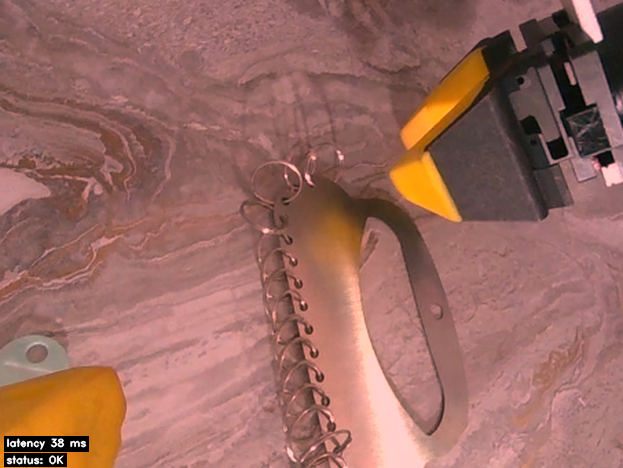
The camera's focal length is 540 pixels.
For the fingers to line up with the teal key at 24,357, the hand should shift 122 millimeters left.
